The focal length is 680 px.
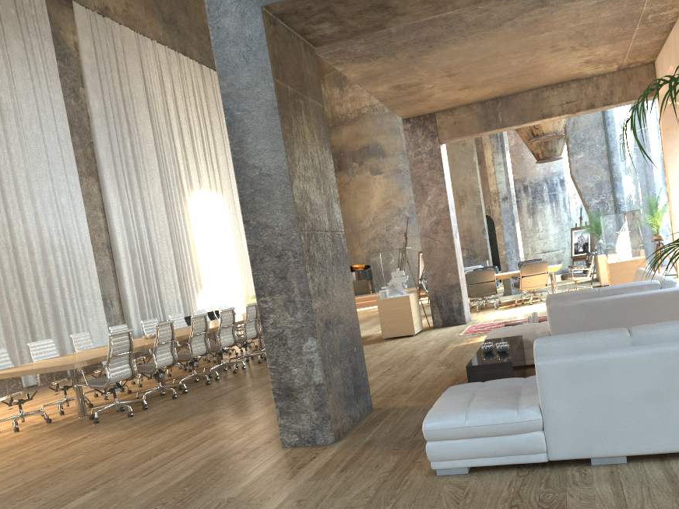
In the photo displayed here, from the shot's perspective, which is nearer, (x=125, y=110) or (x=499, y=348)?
(x=499, y=348)

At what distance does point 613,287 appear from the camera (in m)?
6.78

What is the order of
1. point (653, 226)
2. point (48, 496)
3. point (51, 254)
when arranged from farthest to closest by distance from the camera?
1. point (51, 254)
2. point (653, 226)
3. point (48, 496)

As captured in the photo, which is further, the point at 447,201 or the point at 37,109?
the point at 37,109

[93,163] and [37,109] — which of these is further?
[93,163]

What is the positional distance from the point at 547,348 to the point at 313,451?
2.03 m

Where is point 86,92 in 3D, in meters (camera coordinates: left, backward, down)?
(6.07, -17.13, -3.85)

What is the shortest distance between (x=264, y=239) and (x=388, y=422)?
1.80 meters

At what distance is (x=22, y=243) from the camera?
46.1 feet

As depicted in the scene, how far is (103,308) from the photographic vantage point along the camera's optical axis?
16.1 meters

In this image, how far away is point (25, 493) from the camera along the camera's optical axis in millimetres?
5124

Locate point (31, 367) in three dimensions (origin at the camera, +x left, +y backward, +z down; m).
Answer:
(3.64, -8.10, 1.34)

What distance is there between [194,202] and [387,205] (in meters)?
8.41

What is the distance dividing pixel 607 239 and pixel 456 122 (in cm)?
4713

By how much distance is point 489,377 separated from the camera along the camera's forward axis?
17.7 ft

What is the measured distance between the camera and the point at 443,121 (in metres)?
12.5

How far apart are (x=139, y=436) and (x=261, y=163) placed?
3.21 m

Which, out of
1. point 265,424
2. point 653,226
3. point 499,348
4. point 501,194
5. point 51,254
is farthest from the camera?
point 501,194

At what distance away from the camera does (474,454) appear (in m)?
3.83

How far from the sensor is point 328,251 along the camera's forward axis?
5.70 m

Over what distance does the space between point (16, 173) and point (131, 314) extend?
4.32m

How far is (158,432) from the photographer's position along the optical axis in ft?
22.1

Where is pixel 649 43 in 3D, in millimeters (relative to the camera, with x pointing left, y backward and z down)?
(-4486, -10187, -3042)
